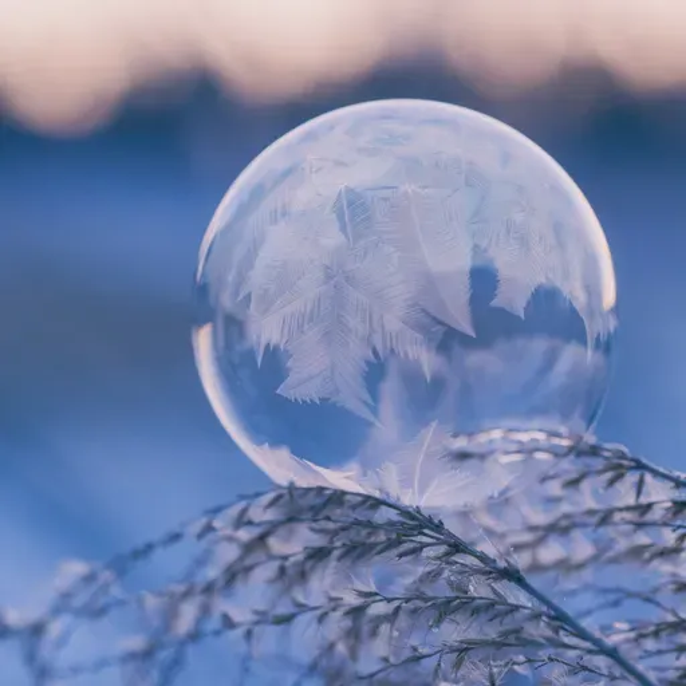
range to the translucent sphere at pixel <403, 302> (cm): 29.1
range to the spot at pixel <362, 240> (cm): 29.4
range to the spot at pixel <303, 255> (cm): 29.5
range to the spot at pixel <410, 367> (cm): 29.2
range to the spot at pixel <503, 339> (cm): 29.6
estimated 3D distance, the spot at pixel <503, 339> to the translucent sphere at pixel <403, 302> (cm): 1.7
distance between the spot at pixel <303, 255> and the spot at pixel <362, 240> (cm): 0.9
